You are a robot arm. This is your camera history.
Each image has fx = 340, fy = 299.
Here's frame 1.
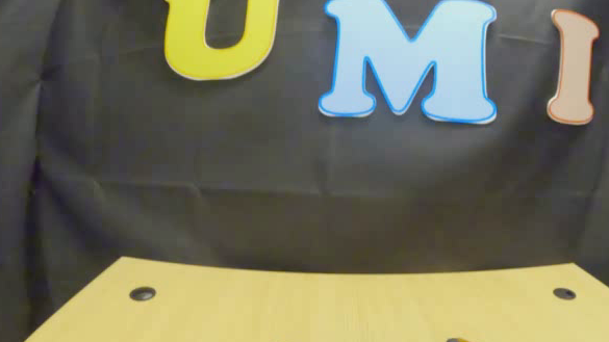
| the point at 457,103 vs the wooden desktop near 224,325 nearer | wooden desktop near 224,325 |
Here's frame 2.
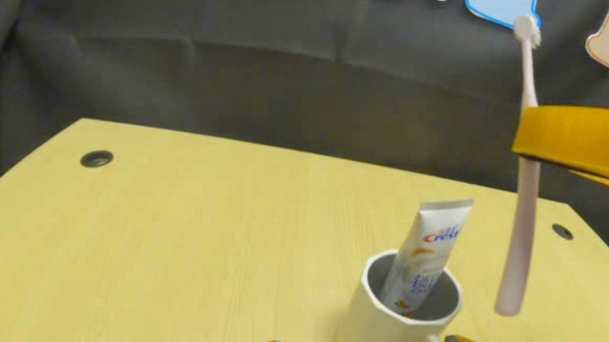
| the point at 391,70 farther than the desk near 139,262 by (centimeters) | 23.5 |
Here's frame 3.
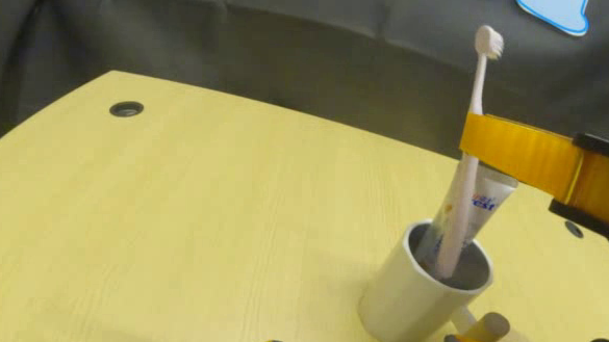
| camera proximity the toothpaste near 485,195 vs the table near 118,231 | toothpaste |
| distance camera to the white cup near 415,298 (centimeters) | 22.6 |
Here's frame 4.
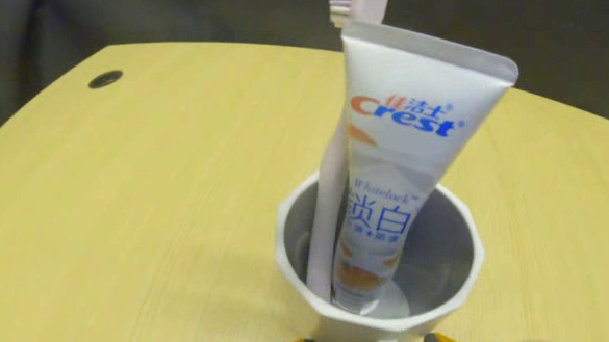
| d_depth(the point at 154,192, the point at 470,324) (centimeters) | 10.2 |
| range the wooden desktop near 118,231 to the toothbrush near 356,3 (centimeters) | 27.6 |
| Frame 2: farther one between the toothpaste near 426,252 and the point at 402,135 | point at 402,135 |
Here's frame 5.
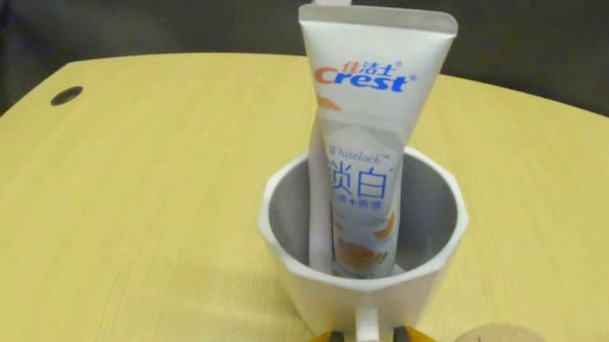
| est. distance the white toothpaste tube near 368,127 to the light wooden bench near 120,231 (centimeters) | 26.0 |
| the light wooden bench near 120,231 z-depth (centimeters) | 26.5 |
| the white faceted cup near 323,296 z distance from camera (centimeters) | 12.1 |
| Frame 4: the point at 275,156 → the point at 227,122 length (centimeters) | 9.1 |
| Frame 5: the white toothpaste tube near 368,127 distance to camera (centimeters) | 10.3 |
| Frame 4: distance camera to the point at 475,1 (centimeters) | 38.1 |
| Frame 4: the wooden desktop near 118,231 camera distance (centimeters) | 26.4 |
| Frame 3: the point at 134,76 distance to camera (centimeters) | 67.3 |
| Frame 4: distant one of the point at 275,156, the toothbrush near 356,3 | point at 275,156 |
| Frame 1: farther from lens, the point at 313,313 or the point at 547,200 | point at 547,200 |
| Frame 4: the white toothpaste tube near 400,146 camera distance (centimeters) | 9.5 |
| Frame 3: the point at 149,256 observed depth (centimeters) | 31.1 |
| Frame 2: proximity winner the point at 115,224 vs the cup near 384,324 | cup near 384,324 |
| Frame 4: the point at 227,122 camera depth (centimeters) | 37.7 |
